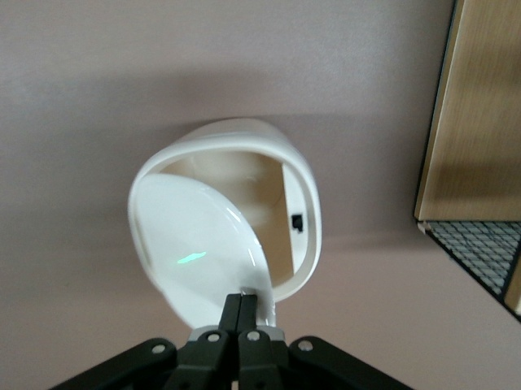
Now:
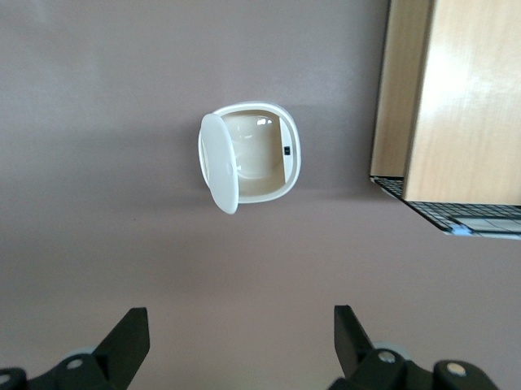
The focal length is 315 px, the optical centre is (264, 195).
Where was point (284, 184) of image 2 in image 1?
[292, 275]
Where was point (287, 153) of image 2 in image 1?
[298, 226]
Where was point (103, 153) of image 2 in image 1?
[6, 195]
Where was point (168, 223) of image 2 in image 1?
[120, 289]
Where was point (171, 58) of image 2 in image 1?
[92, 42]
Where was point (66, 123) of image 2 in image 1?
out of view
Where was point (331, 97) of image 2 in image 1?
[361, 99]
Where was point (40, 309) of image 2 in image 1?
out of view
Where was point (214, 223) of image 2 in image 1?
hidden
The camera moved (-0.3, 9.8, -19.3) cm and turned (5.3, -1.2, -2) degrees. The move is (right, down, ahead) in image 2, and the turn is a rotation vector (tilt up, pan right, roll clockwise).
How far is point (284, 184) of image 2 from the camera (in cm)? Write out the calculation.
Same point in image 1: (292, 275)
Lens distortion: small
With the camera's turn undone = (292, 275) rotated by (-5.3, 1.2, 2) degrees = (296, 308)
Parallax in y = 308 − 184 = 124 px
Pixels from centre = 308 − 195 = 113 px
Depth = (focal length × move down − pixels from centre × move ahead) / parallax = (315 × 9.8 − 113 × (-19.3)) / 124 = (3087 − (-2180.9)) / 124 = 5267.9 / 124 = 42.5 cm
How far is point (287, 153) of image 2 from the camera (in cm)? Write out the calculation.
Same point in image 1: (298, 226)
Lens distortion: small
With the camera's turn undone = (298, 226) rotated by (-5.3, 1.2, 2) degrees = (304, 257)
Parallax in y = 257 − 153 = 104 px
Pixels from centre = 257 − 195 = 62 px
Depth = (focal length × move down − pixels from centre × move ahead) / parallax = (315 × 9.8 − 62 × (-19.3)) / 104 = (3087 − (-1196.6)) / 104 = 4283.6 / 104 = 41.2 cm
